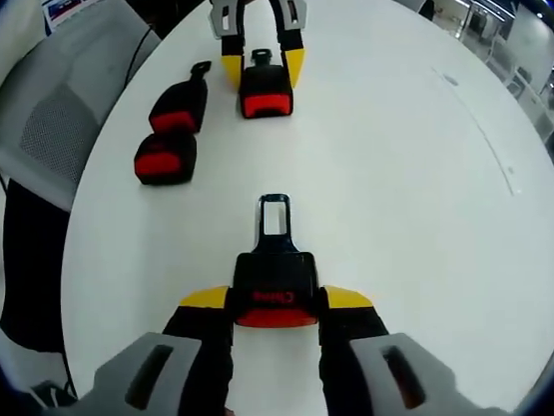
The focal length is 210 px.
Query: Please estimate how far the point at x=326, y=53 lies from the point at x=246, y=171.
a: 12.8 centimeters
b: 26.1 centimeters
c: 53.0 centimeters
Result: b
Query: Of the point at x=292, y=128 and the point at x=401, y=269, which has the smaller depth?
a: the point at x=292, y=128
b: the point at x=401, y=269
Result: b
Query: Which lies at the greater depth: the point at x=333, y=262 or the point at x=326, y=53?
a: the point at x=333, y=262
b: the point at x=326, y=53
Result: b
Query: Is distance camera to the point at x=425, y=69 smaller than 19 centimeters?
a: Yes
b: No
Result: b
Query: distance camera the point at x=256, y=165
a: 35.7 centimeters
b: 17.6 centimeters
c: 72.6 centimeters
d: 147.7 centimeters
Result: b
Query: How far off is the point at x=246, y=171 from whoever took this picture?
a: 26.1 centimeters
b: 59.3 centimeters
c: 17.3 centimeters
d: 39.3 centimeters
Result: c
